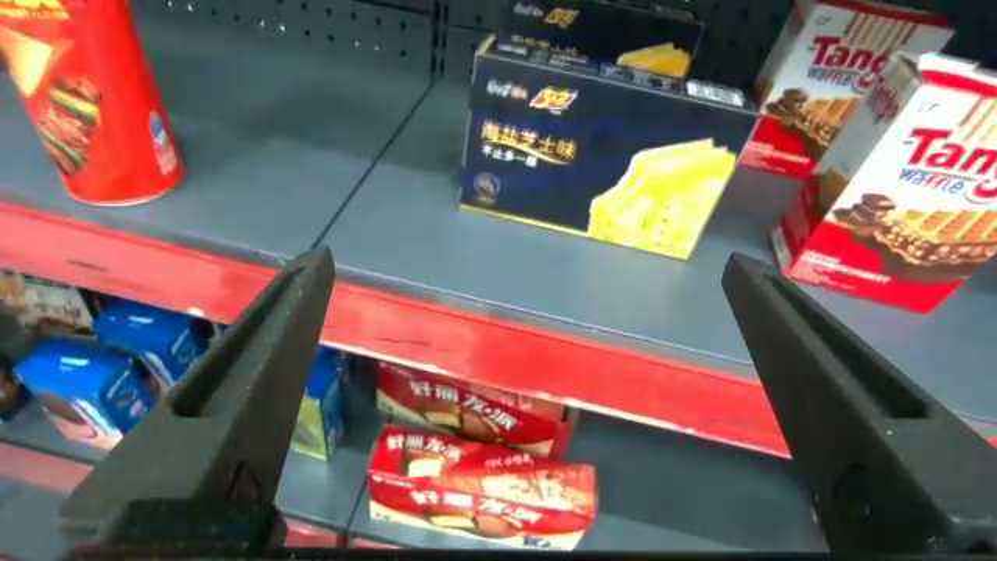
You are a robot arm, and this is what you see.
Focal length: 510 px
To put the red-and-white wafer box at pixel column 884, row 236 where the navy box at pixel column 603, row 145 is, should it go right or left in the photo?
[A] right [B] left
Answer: [B]
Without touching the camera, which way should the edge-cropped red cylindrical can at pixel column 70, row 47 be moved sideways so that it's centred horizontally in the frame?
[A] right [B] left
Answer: [A]
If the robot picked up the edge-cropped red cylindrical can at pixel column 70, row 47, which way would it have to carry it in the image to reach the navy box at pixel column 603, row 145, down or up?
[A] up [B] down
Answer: [B]
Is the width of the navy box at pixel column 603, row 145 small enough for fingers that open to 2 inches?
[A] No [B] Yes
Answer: [A]
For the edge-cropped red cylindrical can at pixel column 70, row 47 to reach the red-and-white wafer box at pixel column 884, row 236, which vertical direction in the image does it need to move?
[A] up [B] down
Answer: [B]
